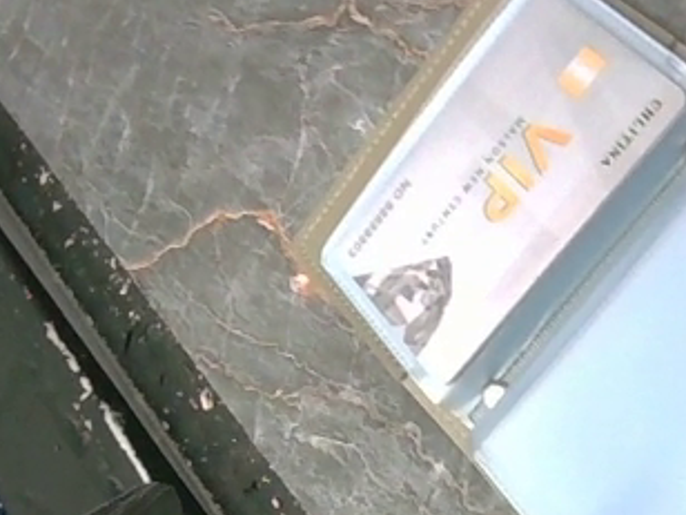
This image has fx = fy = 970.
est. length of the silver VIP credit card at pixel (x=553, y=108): 8.8 centimeters.
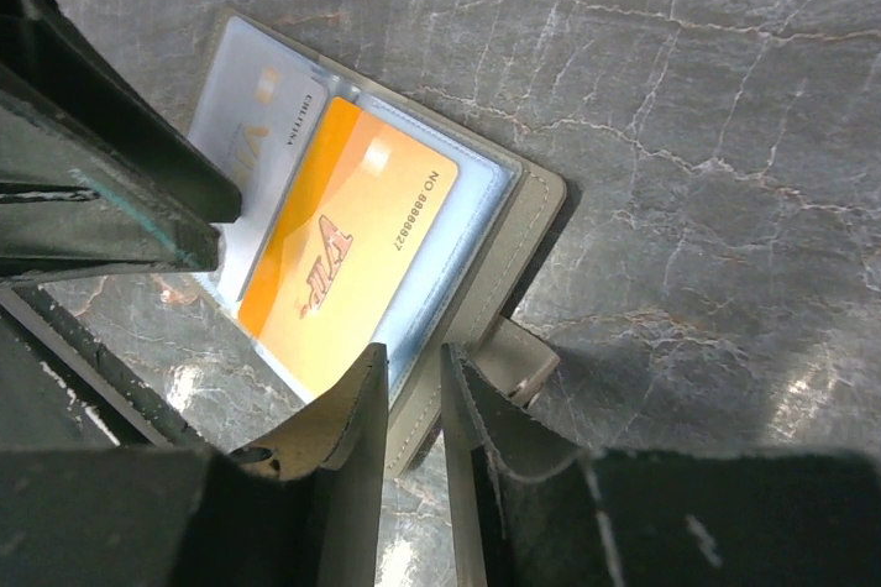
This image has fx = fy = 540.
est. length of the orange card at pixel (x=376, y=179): 8.4 centimeters.
